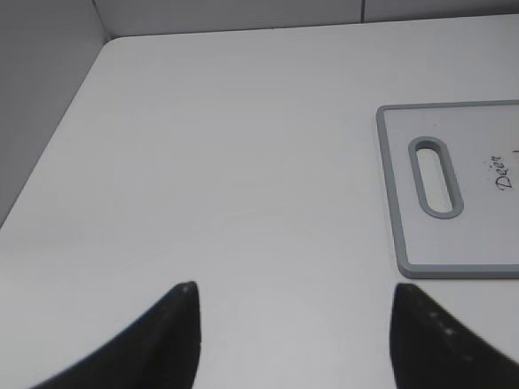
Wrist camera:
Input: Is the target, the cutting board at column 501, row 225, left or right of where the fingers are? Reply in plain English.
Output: Relative to the end effector, the cutting board at column 501, row 225 falls on the right.
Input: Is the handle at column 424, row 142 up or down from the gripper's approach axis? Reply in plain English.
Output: In the gripper's own frame, the vertical direction toward the handle at column 424, row 142 is down.
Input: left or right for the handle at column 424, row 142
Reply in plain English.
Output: Relative to the end effector, the handle at column 424, row 142 falls on the right.
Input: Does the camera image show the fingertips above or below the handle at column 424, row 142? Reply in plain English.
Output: The fingertips appear below the handle at column 424, row 142 in the camera image.
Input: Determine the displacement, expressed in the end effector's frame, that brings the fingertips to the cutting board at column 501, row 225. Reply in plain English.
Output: Using the gripper's own axes, the move from the fingertips to the cutting board at column 501, row 225 is 0.189 m to the right, 0.086 m down and 0.260 m forward.
